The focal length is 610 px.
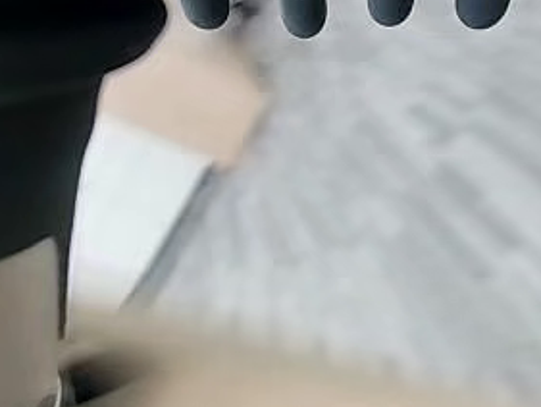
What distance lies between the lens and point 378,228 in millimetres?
1309

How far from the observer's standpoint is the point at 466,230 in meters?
1.101

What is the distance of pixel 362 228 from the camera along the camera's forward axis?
53.30 inches

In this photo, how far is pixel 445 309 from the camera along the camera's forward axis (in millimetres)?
1092

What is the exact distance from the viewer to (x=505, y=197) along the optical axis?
1053 millimetres

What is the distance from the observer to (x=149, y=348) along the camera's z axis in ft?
0.605

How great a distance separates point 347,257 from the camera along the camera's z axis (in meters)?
1.370

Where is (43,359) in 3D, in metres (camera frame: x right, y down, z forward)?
(-0.041, 0.028, 0.113)

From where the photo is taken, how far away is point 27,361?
4.26 inches

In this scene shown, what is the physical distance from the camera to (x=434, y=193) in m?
1.202
